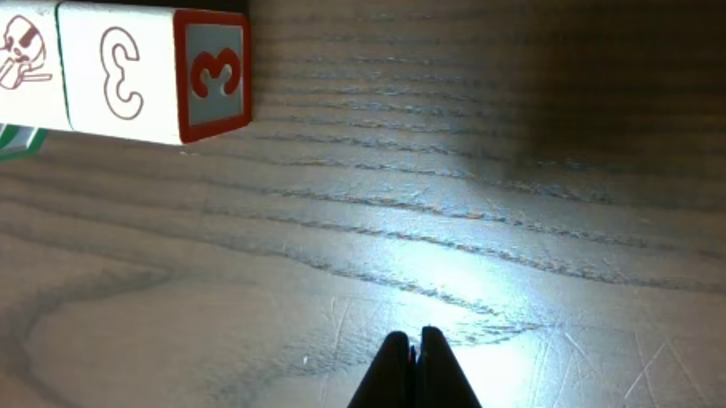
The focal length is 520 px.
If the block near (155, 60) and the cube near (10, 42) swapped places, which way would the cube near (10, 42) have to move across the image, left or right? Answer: right
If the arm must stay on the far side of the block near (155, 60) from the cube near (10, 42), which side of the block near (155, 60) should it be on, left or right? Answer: right
